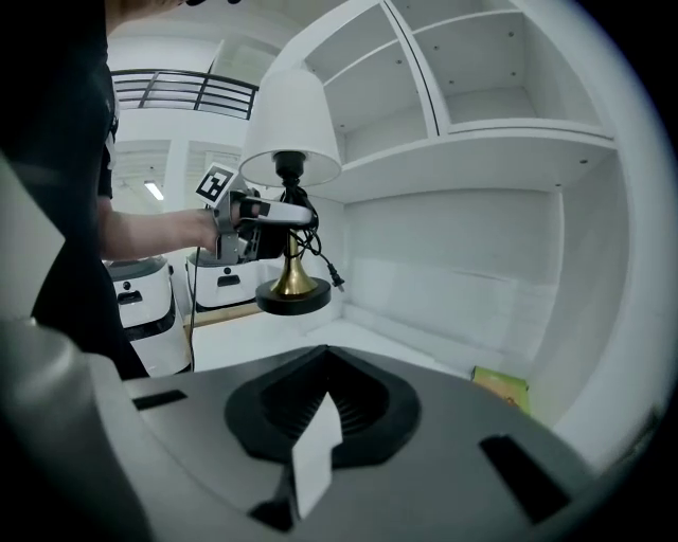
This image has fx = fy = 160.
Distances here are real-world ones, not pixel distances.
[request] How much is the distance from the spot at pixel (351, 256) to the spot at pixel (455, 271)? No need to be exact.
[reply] 39 centimeters
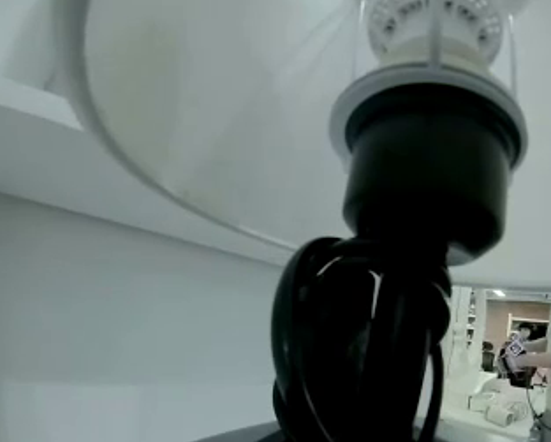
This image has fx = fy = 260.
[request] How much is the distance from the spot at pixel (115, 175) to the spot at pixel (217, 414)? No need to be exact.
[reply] 40 centimeters
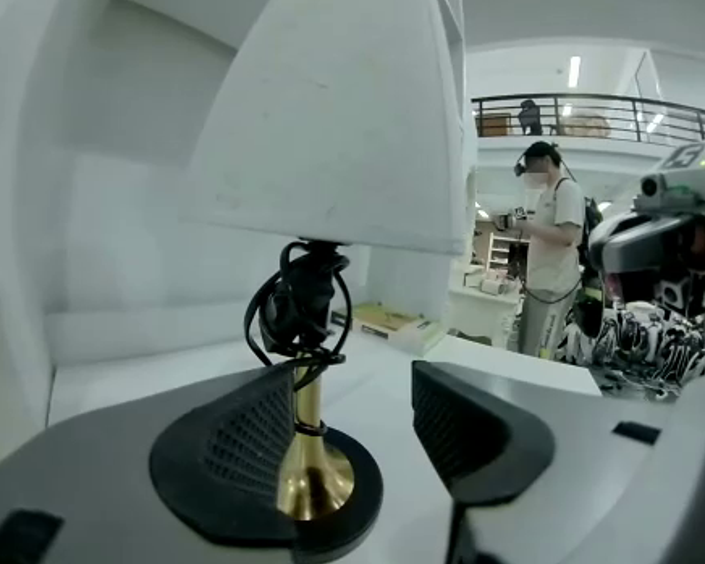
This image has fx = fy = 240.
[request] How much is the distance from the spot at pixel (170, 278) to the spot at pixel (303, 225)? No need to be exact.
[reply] 35 centimeters
